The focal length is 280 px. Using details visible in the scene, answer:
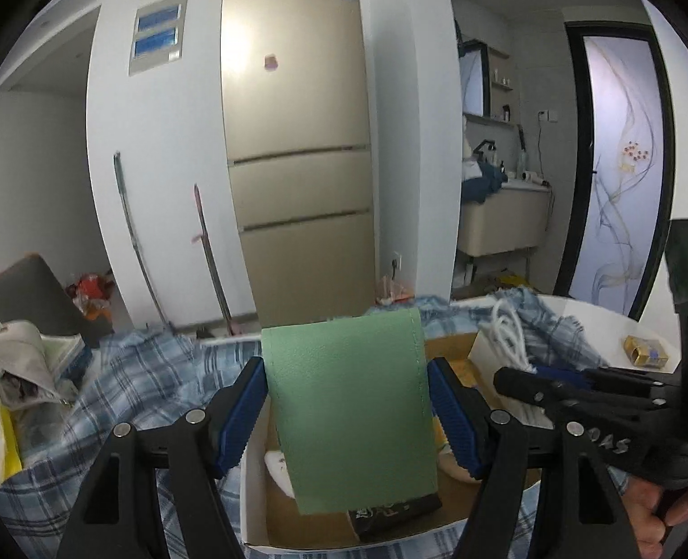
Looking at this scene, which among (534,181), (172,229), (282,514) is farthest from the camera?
(534,181)

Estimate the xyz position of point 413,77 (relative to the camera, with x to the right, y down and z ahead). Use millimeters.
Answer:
(301, -899, 961)

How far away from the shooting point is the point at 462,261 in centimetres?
190.3

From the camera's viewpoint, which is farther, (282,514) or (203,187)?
(203,187)

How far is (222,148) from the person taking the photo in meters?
1.219

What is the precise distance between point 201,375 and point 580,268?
7.098 feet

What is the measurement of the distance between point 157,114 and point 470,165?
1.648m

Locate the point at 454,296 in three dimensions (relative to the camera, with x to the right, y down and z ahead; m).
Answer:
(0.775, 0.113, 1.828)

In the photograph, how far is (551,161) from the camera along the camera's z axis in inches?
56.31

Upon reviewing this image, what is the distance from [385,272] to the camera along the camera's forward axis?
1.713 metres

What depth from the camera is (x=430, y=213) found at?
1228mm

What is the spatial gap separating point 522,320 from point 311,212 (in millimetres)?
837

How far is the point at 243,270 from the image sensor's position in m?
1.526

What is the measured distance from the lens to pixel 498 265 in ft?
6.788

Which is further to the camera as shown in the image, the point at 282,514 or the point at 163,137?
the point at 163,137

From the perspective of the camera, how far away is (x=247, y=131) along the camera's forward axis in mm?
809

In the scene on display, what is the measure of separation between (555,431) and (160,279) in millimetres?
1765

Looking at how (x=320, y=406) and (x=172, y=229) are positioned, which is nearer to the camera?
(x=320, y=406)

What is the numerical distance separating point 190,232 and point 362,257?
3.163 ft

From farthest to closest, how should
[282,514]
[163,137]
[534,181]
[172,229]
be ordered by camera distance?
1. [534,181]
2. [172,229]
3. [163,137]
4. [282,514]

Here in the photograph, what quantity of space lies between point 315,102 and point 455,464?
1.028 meters

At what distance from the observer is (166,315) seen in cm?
149.2

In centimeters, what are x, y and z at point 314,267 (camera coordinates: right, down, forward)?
(-11.8, -4.7, 109.4)
